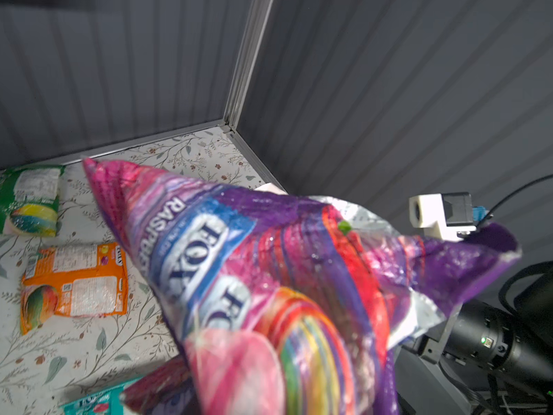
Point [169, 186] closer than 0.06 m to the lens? No
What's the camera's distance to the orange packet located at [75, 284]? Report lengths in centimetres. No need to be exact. 37
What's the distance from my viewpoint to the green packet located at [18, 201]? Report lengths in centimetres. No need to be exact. 39
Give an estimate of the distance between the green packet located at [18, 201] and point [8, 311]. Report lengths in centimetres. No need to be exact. 17
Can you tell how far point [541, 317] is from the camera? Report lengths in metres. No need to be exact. 0.20
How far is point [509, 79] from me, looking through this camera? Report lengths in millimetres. 363
